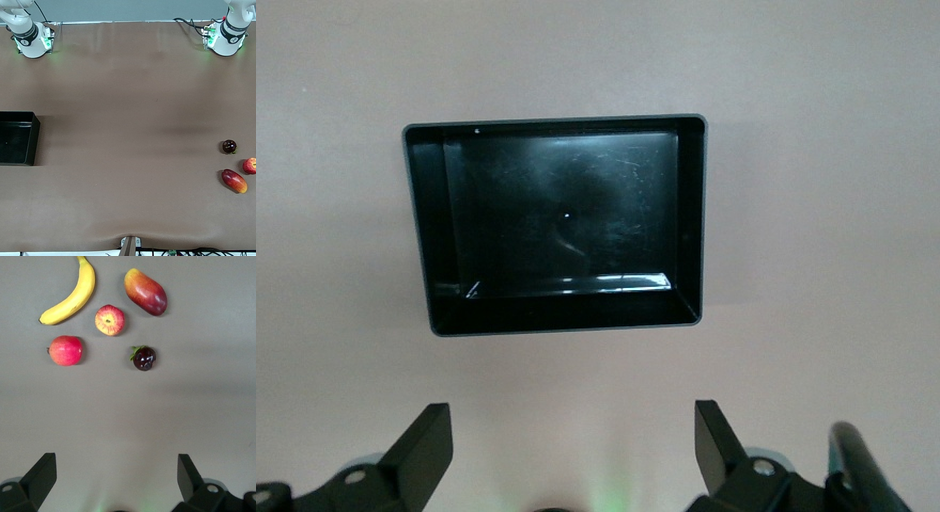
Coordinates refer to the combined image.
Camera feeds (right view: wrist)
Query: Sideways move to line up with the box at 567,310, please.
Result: 29 mm left
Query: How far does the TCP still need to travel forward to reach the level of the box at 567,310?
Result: 370 mm
